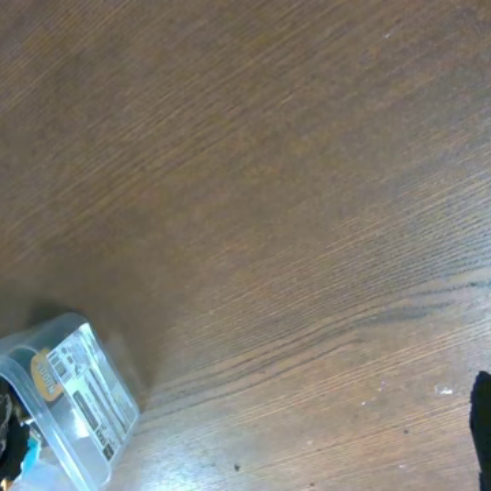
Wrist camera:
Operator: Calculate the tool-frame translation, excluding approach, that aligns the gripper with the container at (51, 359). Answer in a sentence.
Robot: It's 11.5cm to the left and 11.9cm down in the gripper's frame.
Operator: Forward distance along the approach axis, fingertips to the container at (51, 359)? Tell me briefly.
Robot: 16.1cm more.
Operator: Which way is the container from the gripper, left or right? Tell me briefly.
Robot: Pretty sure it's left.
